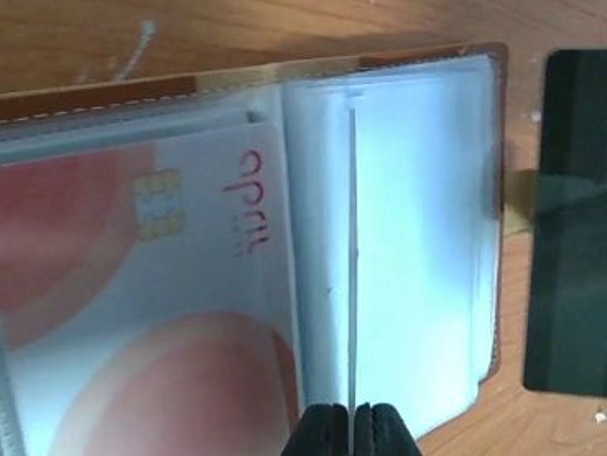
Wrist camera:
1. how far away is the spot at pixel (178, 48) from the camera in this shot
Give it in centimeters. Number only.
11.9
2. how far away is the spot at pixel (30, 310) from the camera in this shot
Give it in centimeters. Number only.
10.1
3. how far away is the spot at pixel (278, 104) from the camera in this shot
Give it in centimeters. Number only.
12.4
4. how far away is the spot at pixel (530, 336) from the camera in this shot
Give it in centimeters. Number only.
15.3
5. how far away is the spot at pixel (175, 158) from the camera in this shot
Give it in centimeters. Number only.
11.1
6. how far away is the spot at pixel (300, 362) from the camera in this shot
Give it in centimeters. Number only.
14.0
